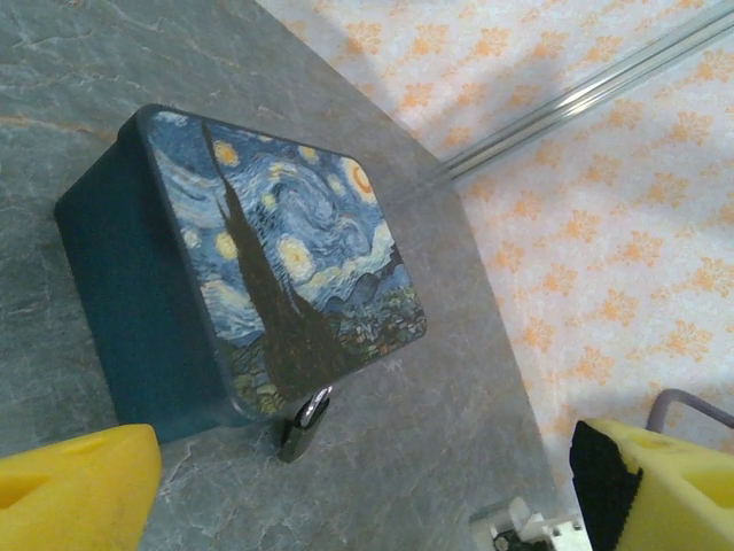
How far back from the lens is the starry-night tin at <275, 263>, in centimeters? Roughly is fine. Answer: 20cm
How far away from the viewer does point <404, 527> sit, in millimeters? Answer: 317mm
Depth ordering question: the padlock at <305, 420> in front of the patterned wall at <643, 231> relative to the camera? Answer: Yes
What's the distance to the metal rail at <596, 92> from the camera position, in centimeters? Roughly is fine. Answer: 72cm
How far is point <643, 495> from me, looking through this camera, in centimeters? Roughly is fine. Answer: 7cm
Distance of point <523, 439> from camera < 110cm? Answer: Yes
